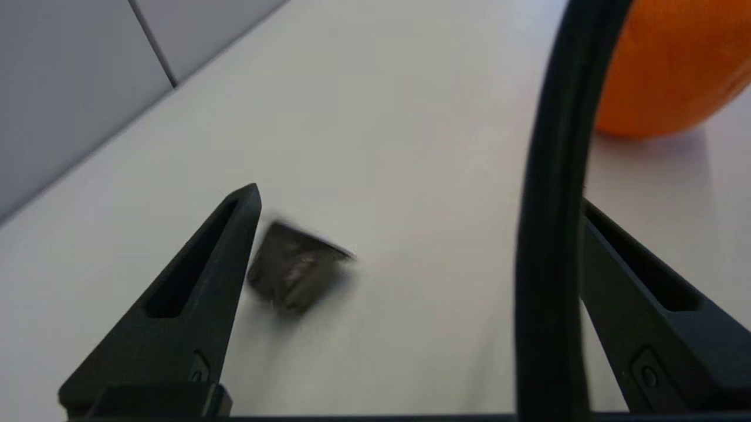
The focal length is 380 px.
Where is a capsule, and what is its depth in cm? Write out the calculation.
Pixel: (295, 270)
Endpoints: (278, 315), (314, 235)
Size in pixels = sqrt((314 - 278)^2 + (315 - 235)^2) = 88 px
True size: about 3.3 cm
Depth = focal length * true size / size in pixels = 380 * 3.3 / 88 = 14.2 cm
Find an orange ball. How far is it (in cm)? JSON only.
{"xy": [675, 64], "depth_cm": 14.4}
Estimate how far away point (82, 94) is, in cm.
18.7
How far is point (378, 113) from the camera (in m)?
0.210
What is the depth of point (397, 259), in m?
0.152
